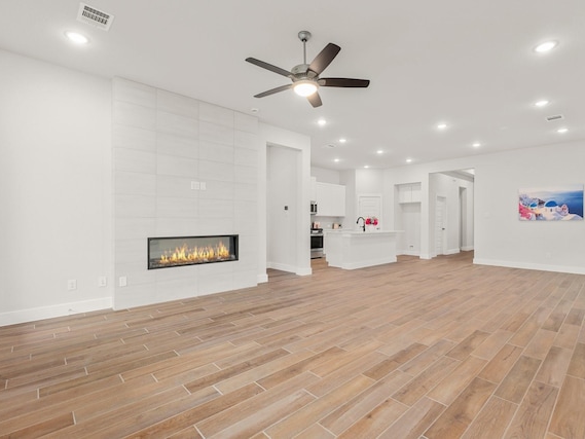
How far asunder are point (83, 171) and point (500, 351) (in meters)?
5.04

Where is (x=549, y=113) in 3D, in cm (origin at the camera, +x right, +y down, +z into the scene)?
(439, -180, 477)

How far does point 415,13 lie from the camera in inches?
101

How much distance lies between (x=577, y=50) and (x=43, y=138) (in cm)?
610

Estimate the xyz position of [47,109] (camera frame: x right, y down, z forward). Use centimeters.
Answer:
(-293, -132, 366)

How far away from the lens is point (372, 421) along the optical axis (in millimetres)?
1678

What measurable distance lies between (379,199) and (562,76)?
683cm

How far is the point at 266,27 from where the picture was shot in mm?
2848

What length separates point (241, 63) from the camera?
3525 mm

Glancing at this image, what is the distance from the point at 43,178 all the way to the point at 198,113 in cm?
215

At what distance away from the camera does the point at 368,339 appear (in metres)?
2.82

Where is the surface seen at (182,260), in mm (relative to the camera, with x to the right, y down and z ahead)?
(-1668, 629, 4549)

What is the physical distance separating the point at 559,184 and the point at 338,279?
5.62m

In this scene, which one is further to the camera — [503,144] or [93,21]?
[503,144]

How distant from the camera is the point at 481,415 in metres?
1.70

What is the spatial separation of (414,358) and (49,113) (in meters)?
4.81

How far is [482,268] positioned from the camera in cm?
693

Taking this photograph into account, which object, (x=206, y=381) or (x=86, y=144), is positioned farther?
(x=86, y=144)

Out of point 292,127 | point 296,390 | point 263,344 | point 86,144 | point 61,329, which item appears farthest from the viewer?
point 292,127

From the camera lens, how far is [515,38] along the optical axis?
284 centimetres

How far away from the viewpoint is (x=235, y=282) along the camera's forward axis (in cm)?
500

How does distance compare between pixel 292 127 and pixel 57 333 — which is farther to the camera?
pixel 292 127

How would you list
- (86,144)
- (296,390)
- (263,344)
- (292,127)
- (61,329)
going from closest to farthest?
(296,390), (263,344), (61,329), (86,144), (292,127)
